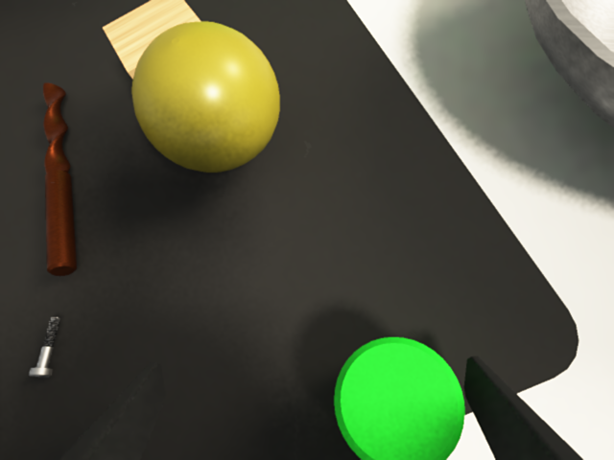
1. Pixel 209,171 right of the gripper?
no
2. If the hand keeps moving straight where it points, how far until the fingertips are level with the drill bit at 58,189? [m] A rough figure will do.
0.06 m
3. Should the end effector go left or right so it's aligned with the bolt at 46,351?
left
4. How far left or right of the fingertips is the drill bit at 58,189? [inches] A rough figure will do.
4 in to the left
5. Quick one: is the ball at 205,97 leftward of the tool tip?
yes
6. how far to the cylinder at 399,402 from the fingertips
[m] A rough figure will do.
0.02 m
